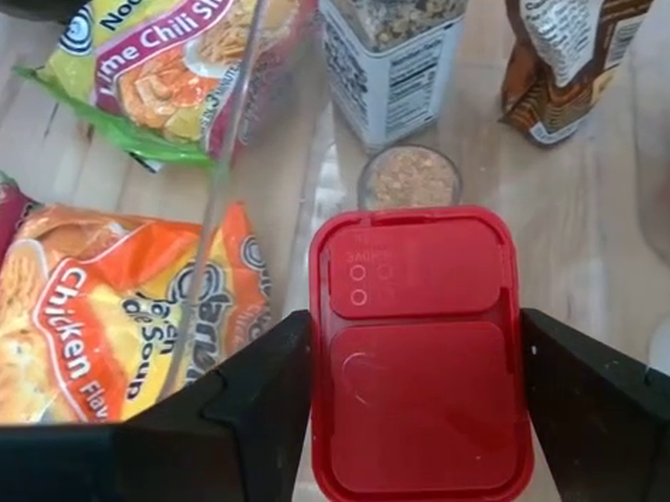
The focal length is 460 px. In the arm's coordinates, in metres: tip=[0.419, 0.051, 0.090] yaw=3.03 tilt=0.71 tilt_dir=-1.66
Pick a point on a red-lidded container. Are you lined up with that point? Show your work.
Red-lidded container: at (418, 363)
Going straight down, the gripper lands at: (421, 331)
Gap right in the picture ≈ -0.001 m
Gap up in the picture ≈ -0.009 m
Picture right, in the arm's axes = (cos(yaw), sin(yaw)) = (cos(3.03), sin(3.03)) = (-0.994, 0.111)
Picture up, in the arm's axes = (-sin(yaw), cos(yaw)) = (-0.111, -0.994)
Move = gap right × picture right + gap up × picture up = -0.001 × (-0.994, 0.111) + (-0.009) × (-0.111, -0.994) = (0.002, 0.009) m
Target = tip + move = (0.419, 0.051) + (0.002, 0.009) = (0.421, 0.060) m
Length of the move = √(0.002² + 0.009²) = 0.009 m
Lined up (within 0.02 m)? 0.009 < 0.02, so yes
